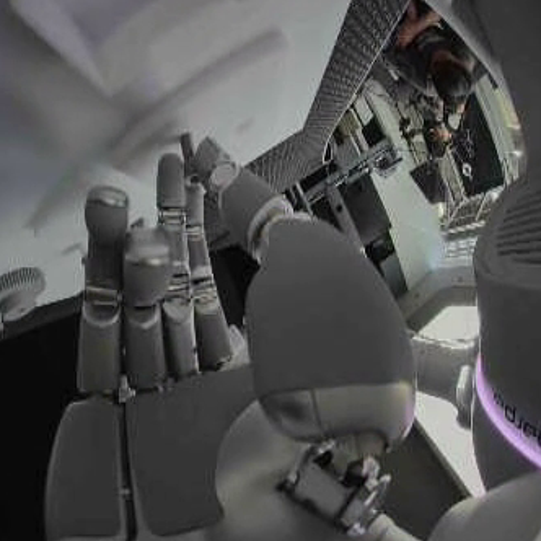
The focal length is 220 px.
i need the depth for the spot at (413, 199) 2.915 m.
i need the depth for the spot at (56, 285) 0.173 m.
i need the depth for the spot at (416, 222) 3.006 m.
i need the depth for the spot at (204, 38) 0.067 m.
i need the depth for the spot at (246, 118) 0.147 m.
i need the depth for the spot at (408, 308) 2.949 m.
